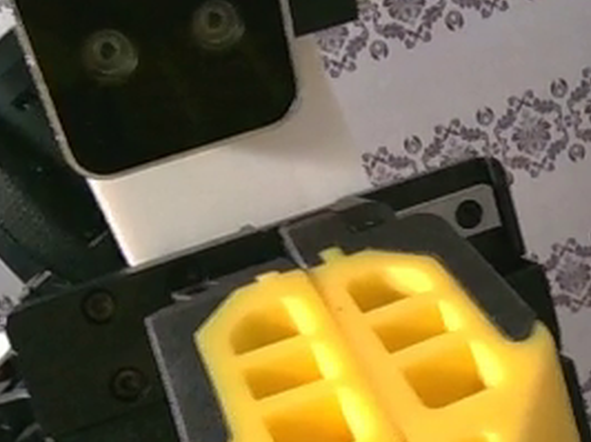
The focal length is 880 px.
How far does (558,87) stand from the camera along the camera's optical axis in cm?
66.8

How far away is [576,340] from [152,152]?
0.674 metres

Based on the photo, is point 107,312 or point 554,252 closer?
point 107,312

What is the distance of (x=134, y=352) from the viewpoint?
0.157 metres

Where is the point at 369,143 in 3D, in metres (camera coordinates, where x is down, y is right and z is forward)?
(-0.060, 0.058, 0.681)

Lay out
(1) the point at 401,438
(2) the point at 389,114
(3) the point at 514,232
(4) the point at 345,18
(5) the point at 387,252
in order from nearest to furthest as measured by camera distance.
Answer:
(1) the point at 401,438
(5) the point at 387,252
(4) the point at 345,18
(3) the point at 514,232
(2) the point at 389,114

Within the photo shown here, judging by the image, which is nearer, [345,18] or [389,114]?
[345,18]

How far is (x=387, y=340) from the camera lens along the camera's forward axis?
0.124m

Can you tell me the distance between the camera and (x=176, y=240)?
171 mm

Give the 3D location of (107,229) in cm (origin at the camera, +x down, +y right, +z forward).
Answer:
(0.2, -4.8, 22.5)

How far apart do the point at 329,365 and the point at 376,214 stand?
0.136ft

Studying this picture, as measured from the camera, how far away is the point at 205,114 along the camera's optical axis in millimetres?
152

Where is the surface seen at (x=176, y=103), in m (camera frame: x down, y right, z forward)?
(-0.020, -0.020, 0.150)

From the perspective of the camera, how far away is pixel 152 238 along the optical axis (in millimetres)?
171

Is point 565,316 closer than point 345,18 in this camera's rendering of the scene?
No

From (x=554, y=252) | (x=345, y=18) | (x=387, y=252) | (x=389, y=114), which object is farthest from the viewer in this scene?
(x=554, y=252)

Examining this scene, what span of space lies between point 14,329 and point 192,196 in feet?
0.132

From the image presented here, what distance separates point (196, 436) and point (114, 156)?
5.8 cm

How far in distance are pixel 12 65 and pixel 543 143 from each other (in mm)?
537

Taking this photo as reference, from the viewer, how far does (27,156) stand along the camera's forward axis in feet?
0.736

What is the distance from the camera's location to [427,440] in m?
0.102

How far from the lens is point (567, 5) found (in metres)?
0.645

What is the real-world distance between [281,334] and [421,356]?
2.5cm
